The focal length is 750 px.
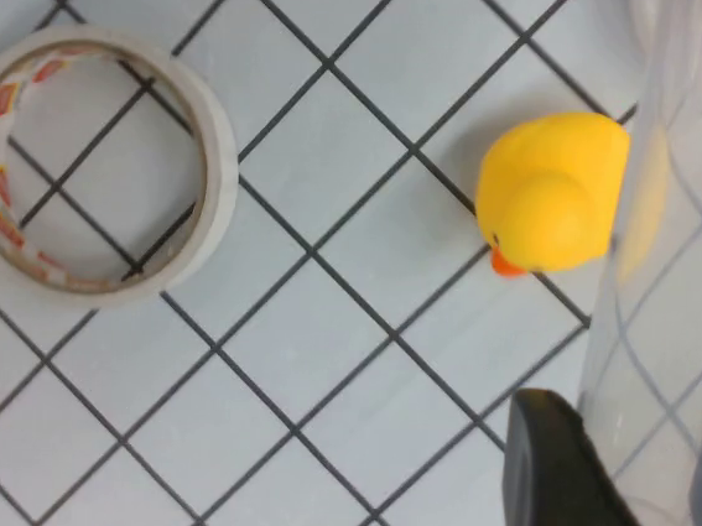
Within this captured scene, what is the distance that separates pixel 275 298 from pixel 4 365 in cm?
10.2

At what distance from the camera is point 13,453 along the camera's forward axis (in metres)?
0.275

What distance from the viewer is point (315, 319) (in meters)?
0.257

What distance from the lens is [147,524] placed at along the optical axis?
26.9cm

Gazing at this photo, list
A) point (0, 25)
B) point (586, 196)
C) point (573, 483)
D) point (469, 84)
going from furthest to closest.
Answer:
point (0, 25)
point (469, 84)
point (586, 196)
point (573, 483)

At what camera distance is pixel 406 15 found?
0.802 ft

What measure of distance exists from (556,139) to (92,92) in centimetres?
15.6

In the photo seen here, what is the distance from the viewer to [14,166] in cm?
26.7

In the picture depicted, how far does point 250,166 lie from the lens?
25.6 cm

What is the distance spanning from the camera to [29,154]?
10.47 inches

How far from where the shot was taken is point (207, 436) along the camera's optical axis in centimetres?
26.5

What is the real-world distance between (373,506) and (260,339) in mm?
69

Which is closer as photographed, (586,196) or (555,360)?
(586,196)

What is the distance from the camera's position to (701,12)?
0.332 ft

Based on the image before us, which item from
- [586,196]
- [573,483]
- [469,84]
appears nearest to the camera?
[573,483]

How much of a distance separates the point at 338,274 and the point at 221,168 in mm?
52

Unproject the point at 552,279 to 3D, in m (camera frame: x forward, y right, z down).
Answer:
(0.245, 0.066, 0.005)

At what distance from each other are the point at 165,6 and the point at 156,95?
0.030 meters

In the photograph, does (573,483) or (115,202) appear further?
(115,202)

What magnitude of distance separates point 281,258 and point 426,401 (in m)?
0.069

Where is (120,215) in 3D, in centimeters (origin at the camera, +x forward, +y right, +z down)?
(26.4, -8.0, -1.6)

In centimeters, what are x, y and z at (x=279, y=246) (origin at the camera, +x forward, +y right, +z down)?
(25.7, -2.5, -0.6)
